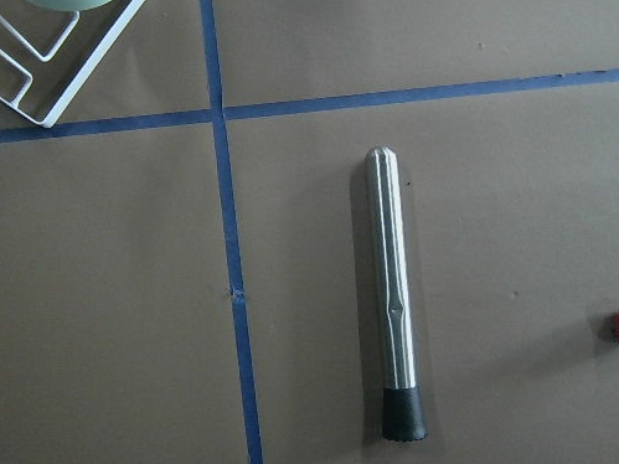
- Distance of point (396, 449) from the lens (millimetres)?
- Close to 426 millimetres.
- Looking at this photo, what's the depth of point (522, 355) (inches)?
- That's 17.1 inches.
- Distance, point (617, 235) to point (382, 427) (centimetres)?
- Somewhere around 23.1 centimetres.
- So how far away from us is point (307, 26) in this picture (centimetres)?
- It's 43.4 centimetres away.
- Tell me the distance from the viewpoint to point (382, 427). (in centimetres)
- Roughly 42.5 centimetres.
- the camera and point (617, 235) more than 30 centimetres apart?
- yes
